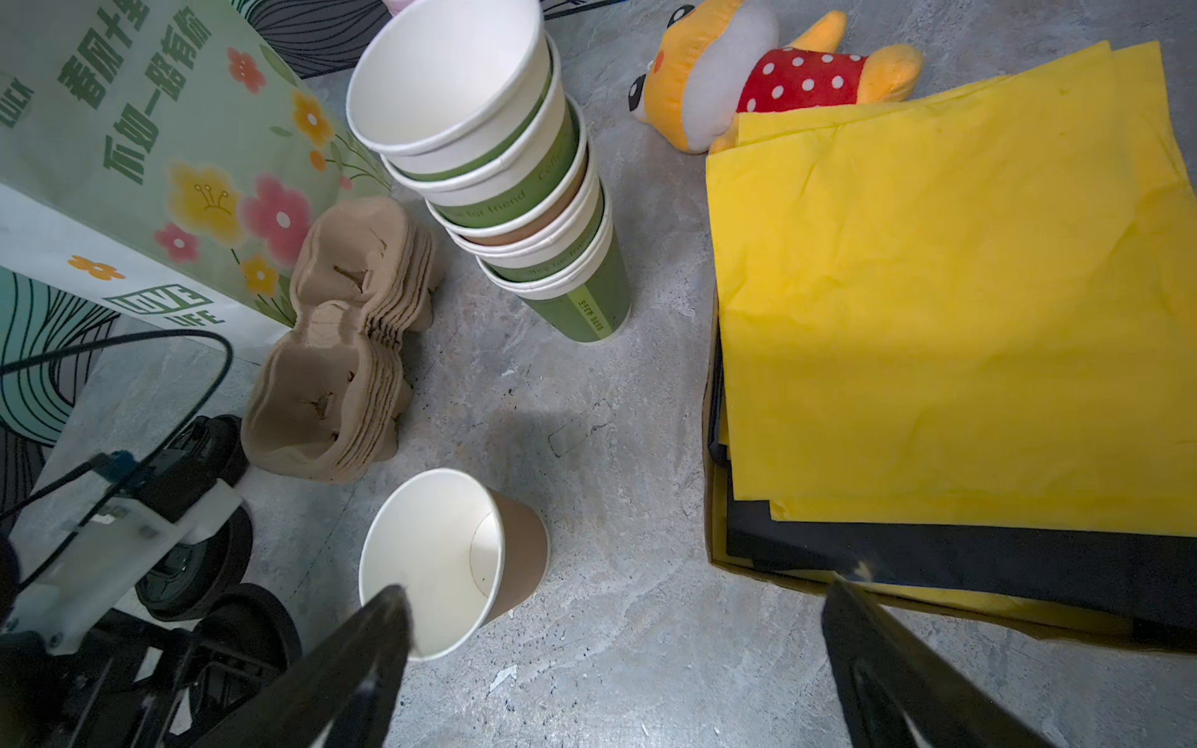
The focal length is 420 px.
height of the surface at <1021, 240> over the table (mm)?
~72mm
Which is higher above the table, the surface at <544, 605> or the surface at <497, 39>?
The surface at <497, 39>
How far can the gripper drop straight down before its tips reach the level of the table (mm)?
~197mm
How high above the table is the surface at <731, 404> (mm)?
~45mm
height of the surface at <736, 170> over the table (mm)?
~93mm
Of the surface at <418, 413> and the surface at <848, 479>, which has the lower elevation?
The surface at <418, 413>
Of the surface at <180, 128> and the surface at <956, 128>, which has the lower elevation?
The surface at <956, 128>
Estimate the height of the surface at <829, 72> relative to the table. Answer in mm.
~62mm
